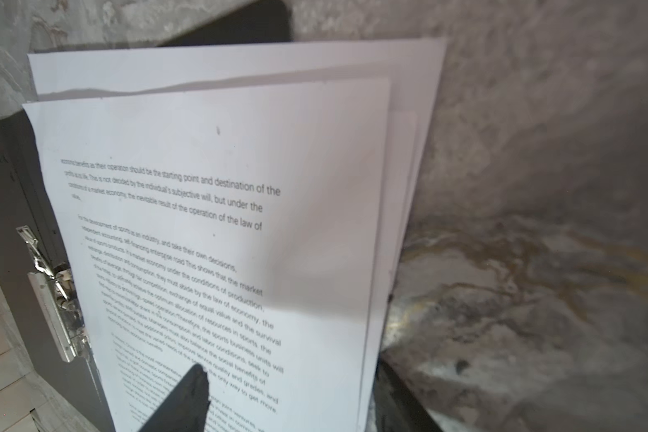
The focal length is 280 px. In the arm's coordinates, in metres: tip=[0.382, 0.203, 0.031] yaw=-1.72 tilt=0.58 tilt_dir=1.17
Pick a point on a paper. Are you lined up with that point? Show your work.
Paper: at (127, 152)
Where the gripper would land: (309, 350)
Error right in the image ≈ -0.094 m
Error up in the image ≈ 0.065 m
Image right, in the arm's axes = (cos(yaw), sin(yaw)) = (cos(-1.72), sin(-1.72)) = (-0.149, -0.989)
Image up, in the arm's axes = (-sin(yaw), cos(yaw)) = (0.989, -0.149)
Move = error right × image right + error up × image up = -0.094 × (-0.149, -0.989) + 0.065 × (0.989, -0.149) = (0.078, 0.083) m
Goal = tip + move = (0.382, 0.203) + (0.078, 0.083) = (0.460, 0.286) m
Distance to move = √(0.078² + 0.083²) = 0.114 m
Lined up (within 0.02 m)? 0.114 ≥ 0.02, so no
